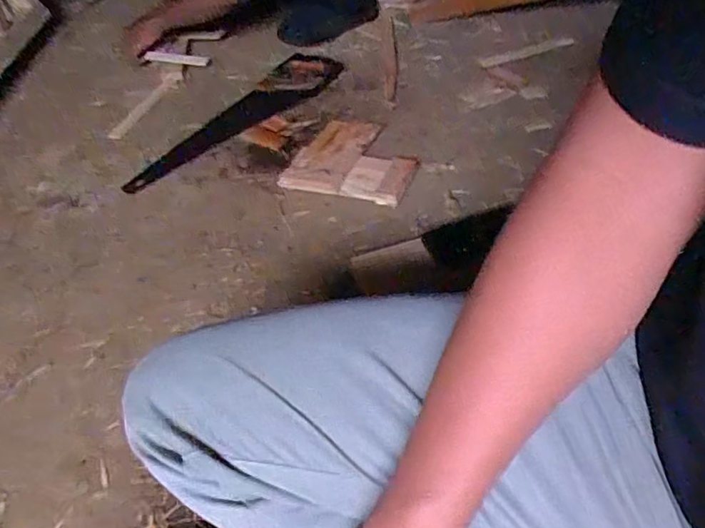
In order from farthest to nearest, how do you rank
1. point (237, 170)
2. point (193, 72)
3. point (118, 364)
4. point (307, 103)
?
point (193, 72) → point (307, 103) → point (237, 170) → point (118, 364)

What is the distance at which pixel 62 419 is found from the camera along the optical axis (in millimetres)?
696

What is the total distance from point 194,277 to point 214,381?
0.46 metres

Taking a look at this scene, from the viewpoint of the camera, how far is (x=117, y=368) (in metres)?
0.74

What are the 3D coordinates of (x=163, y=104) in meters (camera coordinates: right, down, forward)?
(-0.422, -0.355, 1.269)

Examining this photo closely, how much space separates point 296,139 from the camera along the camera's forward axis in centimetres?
106.8

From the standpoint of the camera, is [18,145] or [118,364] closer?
[118,364]

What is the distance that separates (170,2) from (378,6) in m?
0.47

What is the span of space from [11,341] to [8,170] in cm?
40.6

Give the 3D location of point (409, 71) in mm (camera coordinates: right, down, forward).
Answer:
(117, -398, 1179)

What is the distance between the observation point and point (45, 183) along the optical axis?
100.9 cm

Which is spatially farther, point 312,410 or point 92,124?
point 92,124

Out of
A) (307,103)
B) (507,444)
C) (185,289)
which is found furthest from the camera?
(307,103)

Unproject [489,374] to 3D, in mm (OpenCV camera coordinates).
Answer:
(70, 56, 289)

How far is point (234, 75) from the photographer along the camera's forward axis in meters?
1.33

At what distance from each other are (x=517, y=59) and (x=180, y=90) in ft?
2.46

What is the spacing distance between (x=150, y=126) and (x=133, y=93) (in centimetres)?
12.8

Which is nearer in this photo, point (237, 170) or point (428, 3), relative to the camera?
point (237, 170)

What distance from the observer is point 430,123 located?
1.09 meters

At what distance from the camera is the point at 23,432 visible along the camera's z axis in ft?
2.26

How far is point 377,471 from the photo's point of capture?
369 mm

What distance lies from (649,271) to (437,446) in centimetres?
14.0

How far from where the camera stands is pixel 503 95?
3.546 ft
